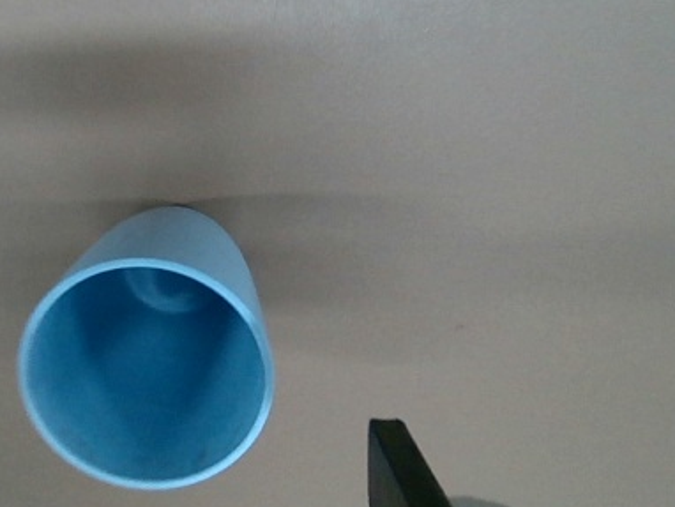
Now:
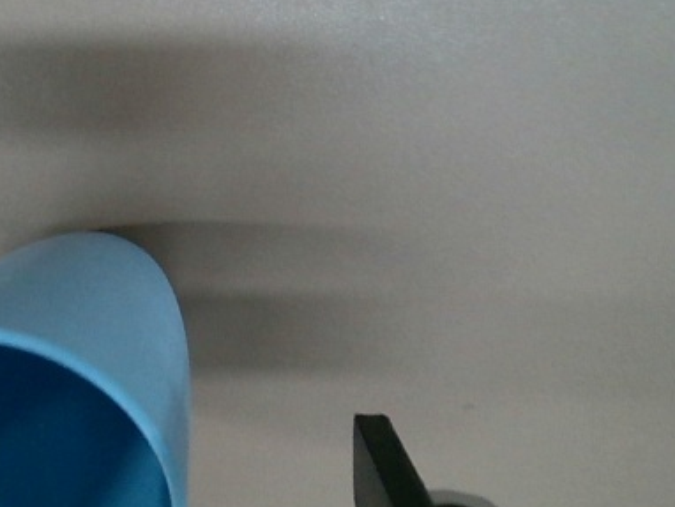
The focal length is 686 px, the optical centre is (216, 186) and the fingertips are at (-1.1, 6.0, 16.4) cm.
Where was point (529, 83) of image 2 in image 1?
[507, 65]
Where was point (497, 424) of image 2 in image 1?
[482, 339]
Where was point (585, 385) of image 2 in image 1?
[553, 305]
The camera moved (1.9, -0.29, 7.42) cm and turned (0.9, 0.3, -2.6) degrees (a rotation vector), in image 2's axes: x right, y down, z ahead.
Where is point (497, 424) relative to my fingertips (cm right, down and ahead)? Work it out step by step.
Match in image 1: (482, 339)
Lens distortion: small
Corrected for the turn = (482, 339) rotated by (-0.9, -0.3, 2.6) degrees = (471, 362)
Shift in y = 362 - 424 = -62 px
Pixels from centre = 362 - 186 = 176 px
Depth = (focal length × move down - pixels from centre × move ahead) / shift = (686 × (-0.29) - 176 × 7.42) / (-62) = (-198.94 - 1305.92) / (-62) = -1504.86 / (-62) = 24.3 cm
Right of the camera ≈ 10.1 cm
Down from the camera ≈ 8.6 cm
Offset = (right, down, depth) - fingertips = (10.1, 8.6, 24.3) - (-1.1, 6.0, 16.4) = (11.2, 2.6, 7.9) cm
Between the fingers? no
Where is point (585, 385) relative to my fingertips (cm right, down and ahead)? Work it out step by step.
Match in image 1: (553, 305)
Lens distortion: small
Corrected for the turn = (553, 305) rotated by (-0.9, -0.3, 2.6) degrees = (544, 331)
Shift in y = 331 - 385 = -54 px
Pixels from centre = 331 - 186 = 145 px
Depth = (focal length × move down - pixels from centre × move ahead) / shift = (686 × (-0.29) - 145 × 7.42) / (-54) = (-198.94 - 1075.9) / (-54) = -1274.84 / (-54) = 23.6 cm
Right of the camera ≈ 12.8 cm
Down from the camera ≈ 7.0 cm
Offset = (right, down, depth) - fingertips = (12.8, 7.0, 23.6) - (-1.1, 6.0, 16.4) = (13.9, 1.0, 7.2) cm
Between the fingers? no
